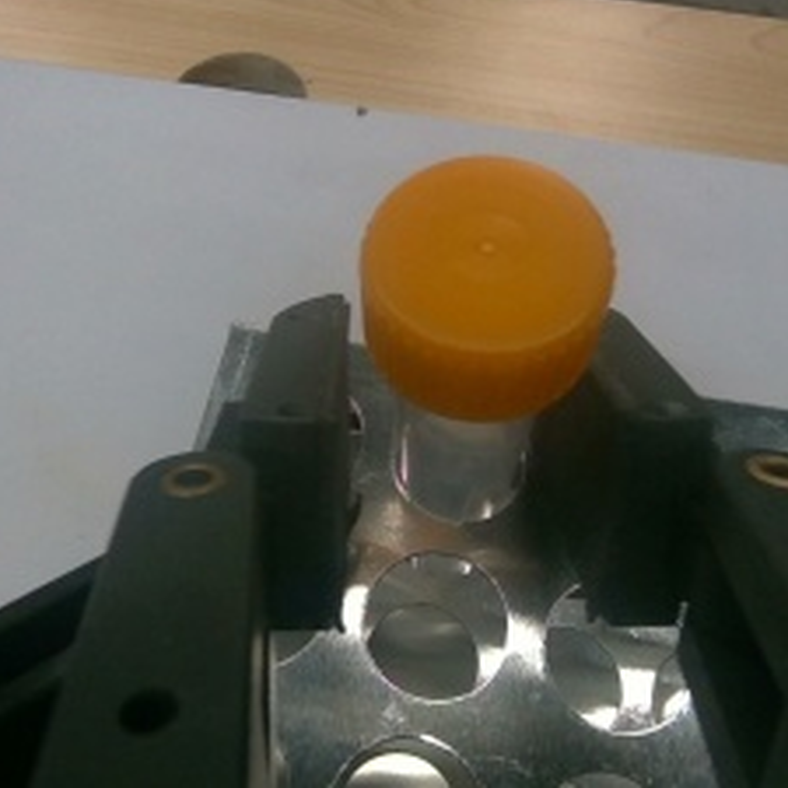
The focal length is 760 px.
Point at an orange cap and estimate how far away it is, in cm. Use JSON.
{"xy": [488, 257], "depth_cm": 6.0}
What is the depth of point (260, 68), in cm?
28.4
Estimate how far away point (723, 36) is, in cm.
29.8
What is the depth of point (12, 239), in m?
0.22
